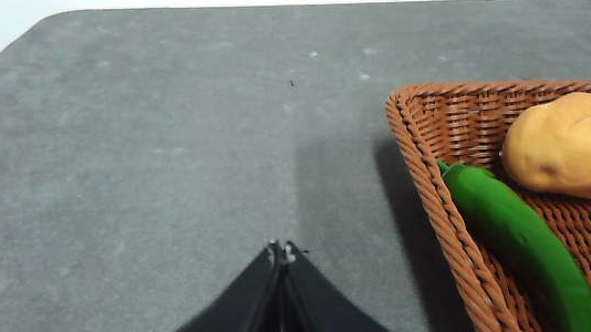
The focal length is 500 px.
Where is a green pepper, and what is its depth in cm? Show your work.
Pixel: (526, 246)
Edges: (513, 272), (558, 238)
Size in the image = sqrt((558 - 513)**2 + (272 - 238)**2) = 56 px
Physical size ~ 2.8 cm
Distance from the camera = focal length * physical size / size in the image = 500 * 2.8 / 56 = 25.0 cm
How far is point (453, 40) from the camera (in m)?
0.618
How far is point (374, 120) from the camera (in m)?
0.450
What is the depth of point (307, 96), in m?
0.492
